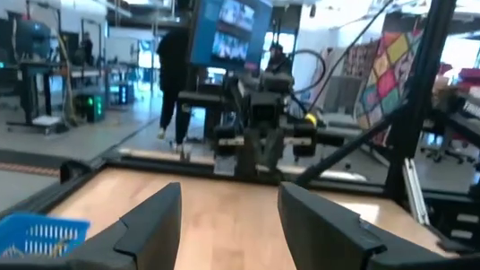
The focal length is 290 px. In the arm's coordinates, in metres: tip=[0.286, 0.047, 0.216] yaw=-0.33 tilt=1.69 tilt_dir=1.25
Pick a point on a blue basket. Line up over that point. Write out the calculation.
Blue basket: at (27, 235)
Spot straight below the gripper: below the picture
Error right in the picture ~ -0.241 m
Error up in the picture ~ 0.254 m
Picture right, in the arm's axes = (cos(yaw), sin(yaw)) = (cos(-0.33), sin(-0.33)) = (0.946, -0.324)
Picture up, in the arm's axes = (-sin(yaw), cos(yaw)) = (0.324, 0.946)
Move = error right * picture right + error up * picture up = -0.241 * (0.946, -0.324) + 0.254 * (0.324, 0.946) = (-0.146, 0.318) m
Target = tip + move = (0.286, 0.047) + (-0.146, 0.318) = (0.140, 0.365) m
Distance to move = sqrt((-0.146)**2 + 0.318**2) = 0.350 m
Lined up before moving (within 0.02 m)? 0.350 >= 0.02, so no
